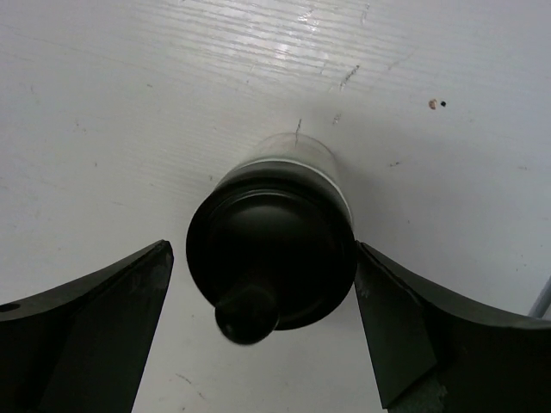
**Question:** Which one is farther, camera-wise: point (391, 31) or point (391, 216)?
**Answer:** Point (391, 216).

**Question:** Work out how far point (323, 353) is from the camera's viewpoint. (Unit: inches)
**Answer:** 10.4 inches.

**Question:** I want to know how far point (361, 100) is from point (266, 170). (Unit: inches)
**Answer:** 4.2 inches.

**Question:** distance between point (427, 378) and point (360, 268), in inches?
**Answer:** 2.5 inches.

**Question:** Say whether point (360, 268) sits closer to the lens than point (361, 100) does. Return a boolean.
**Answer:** True

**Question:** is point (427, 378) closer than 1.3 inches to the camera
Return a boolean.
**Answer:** False

